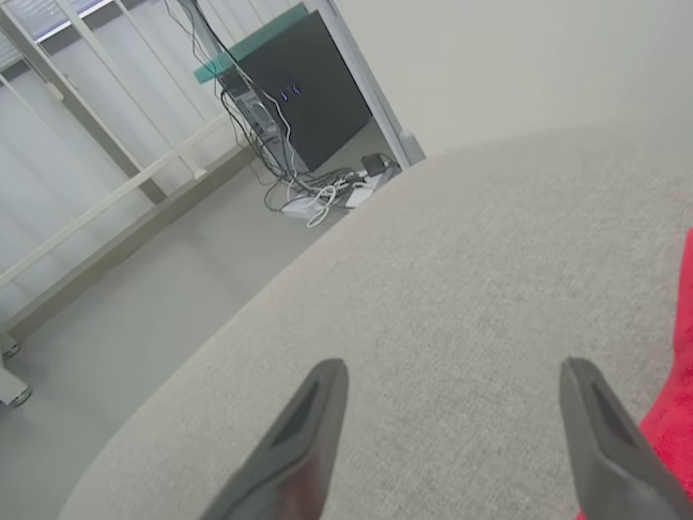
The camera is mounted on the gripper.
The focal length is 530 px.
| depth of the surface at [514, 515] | 6.3 in |
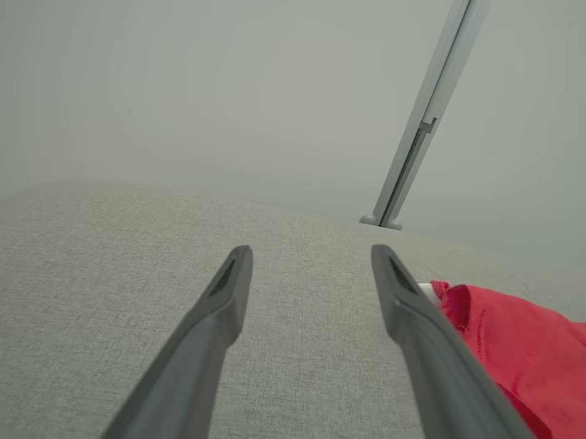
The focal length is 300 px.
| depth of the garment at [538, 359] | 7.2 in |
